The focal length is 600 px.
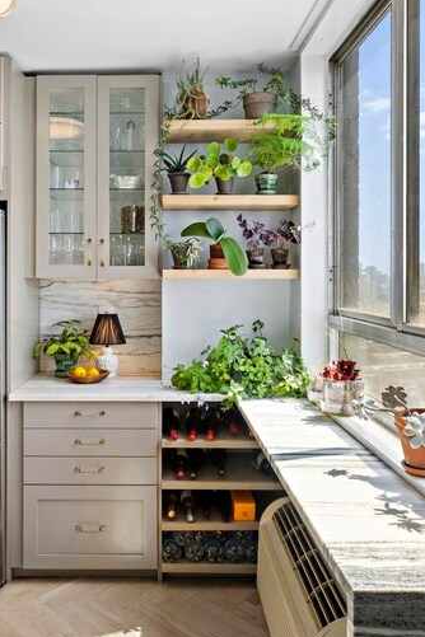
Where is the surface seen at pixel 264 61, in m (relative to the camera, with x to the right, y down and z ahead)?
(0.26, -1.30, 2.99)

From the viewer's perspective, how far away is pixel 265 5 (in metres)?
2.36

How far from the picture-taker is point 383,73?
233cm

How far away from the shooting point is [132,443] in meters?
2.82

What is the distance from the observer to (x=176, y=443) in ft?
9.27

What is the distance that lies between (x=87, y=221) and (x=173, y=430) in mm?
1119

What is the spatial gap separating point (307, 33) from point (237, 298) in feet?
4.37

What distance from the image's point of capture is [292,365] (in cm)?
286

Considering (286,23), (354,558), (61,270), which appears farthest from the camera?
(61,270)

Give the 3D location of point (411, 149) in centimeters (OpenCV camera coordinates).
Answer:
(68, -58, 209)

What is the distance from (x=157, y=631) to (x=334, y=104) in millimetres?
2463

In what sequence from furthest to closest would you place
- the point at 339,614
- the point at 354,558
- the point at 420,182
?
the point at 420,182 > the point at 339,614 > the point at 354,558

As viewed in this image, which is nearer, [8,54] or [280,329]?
[8,54]

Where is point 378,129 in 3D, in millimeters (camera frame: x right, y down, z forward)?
(655, -761, 2416)

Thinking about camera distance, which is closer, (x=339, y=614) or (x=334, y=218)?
(x=339, y=614)

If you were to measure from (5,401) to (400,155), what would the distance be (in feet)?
6.49

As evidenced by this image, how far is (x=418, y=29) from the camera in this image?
6.59 ft

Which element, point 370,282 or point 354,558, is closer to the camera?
point 354,558

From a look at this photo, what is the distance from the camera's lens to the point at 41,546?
2830 mm

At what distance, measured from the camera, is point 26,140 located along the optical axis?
9.68 ft

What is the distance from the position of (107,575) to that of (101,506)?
34 centimetres

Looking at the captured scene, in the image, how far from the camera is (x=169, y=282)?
3.19m

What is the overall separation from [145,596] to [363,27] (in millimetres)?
2631
